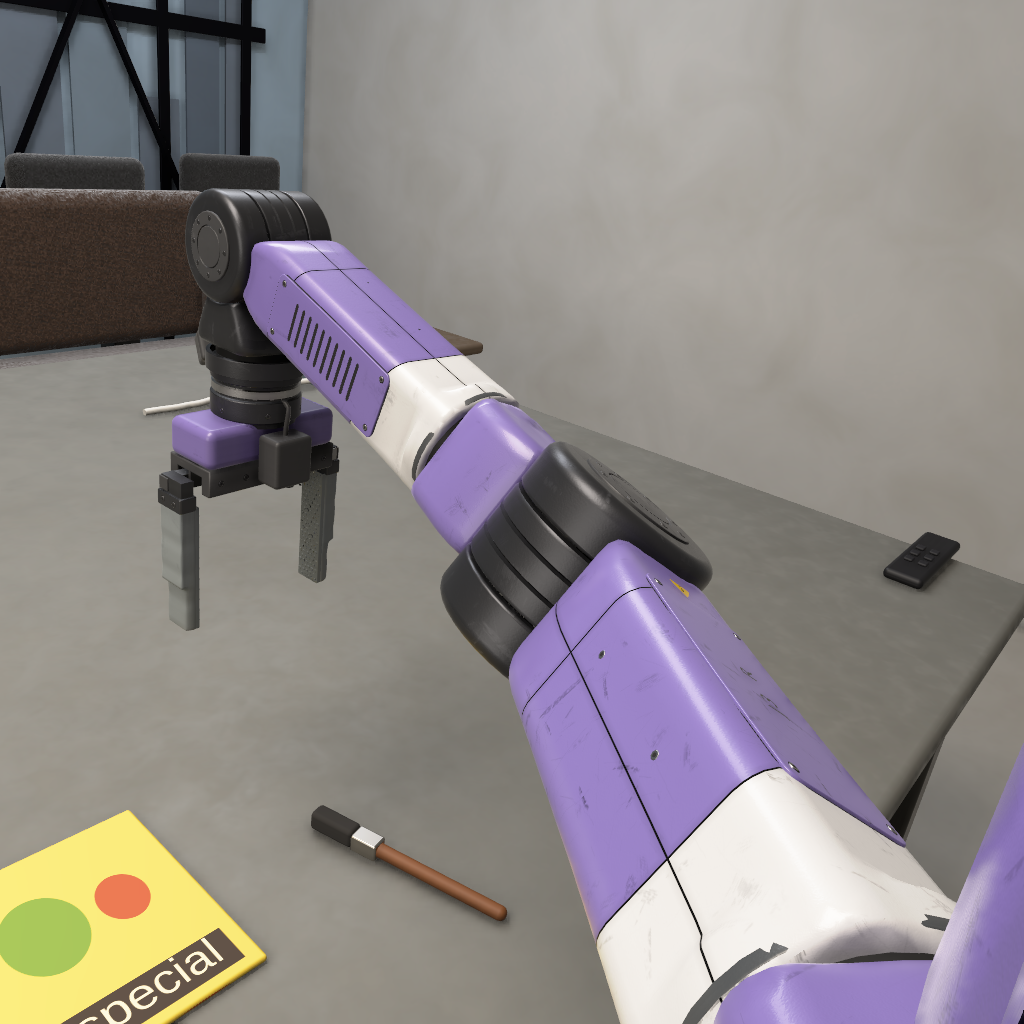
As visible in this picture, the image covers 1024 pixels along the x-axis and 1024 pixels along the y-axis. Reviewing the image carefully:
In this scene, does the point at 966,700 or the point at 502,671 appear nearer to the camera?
the point at 502,671

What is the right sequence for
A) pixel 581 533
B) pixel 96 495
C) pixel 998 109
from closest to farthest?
pixel 581 533
pixel 96 495
pixel 998 109

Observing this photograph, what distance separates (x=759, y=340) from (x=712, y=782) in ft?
10.61

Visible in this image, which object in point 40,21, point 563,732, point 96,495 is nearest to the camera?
point 563,732

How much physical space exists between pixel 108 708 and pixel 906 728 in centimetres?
85.2

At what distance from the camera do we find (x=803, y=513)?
5.351ft

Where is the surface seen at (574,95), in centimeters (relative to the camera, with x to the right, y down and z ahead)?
(23.4, -156.3, 353.1)

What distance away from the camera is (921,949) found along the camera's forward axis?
209 mm

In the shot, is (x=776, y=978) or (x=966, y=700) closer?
(x=776, y=978)

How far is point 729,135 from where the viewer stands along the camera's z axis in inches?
126.05

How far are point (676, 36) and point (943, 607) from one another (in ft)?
8.46

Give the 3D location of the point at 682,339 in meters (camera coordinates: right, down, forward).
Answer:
(0.634, -0.641, 3.498)

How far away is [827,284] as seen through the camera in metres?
3.12

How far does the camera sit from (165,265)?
2.89 m

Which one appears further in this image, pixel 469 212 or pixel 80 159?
pixel 469 212

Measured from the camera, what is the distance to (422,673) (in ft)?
3.42

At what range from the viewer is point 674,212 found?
3395 millimetres

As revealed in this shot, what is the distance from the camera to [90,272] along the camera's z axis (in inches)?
106.90

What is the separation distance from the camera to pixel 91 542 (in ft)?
4.01

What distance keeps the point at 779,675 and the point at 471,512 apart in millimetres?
760

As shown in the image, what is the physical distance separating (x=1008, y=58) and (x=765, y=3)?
77.9 cm

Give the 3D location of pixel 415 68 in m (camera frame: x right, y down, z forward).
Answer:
(-0.407, -1.868, 3.965)

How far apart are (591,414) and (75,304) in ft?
6.40
